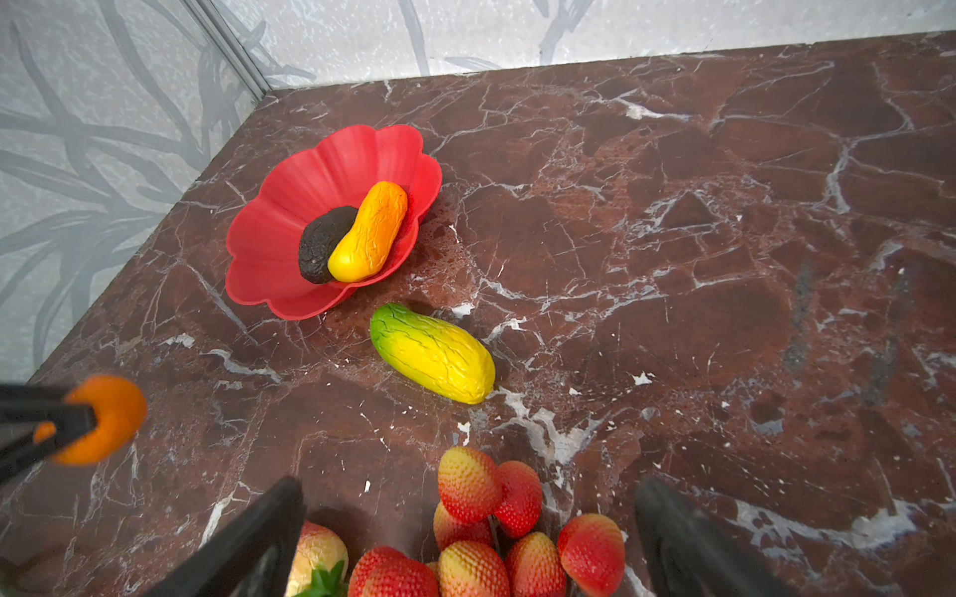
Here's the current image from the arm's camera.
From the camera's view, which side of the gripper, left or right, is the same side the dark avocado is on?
left
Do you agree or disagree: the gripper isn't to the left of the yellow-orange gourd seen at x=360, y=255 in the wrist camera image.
agree
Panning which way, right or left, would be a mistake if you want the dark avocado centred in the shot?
right
